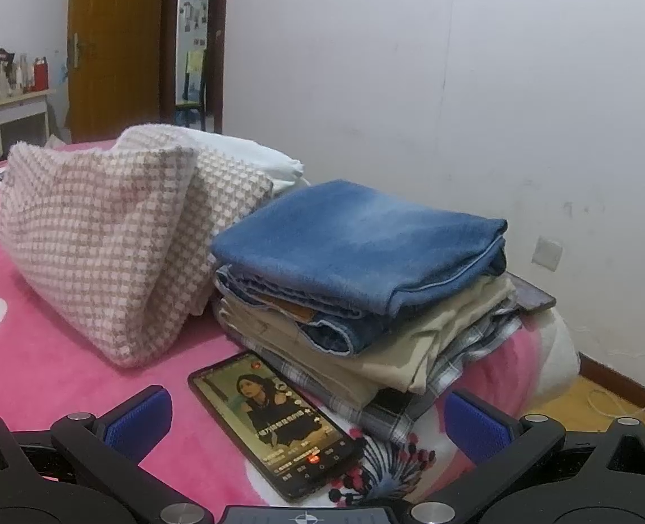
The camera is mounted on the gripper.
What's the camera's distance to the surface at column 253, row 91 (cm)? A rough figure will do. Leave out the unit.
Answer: 187
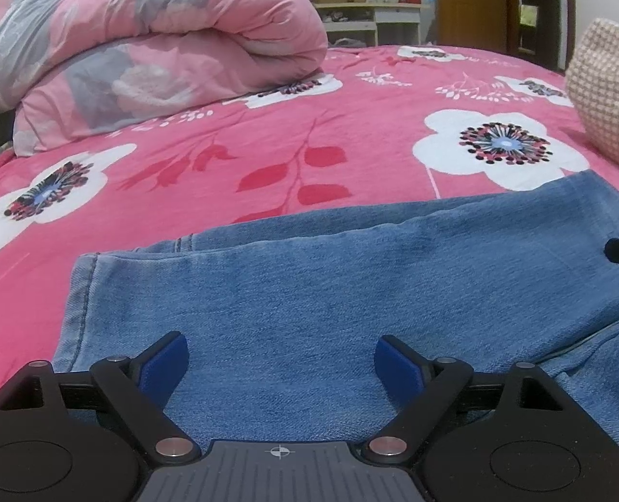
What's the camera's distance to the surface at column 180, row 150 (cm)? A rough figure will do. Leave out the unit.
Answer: 43
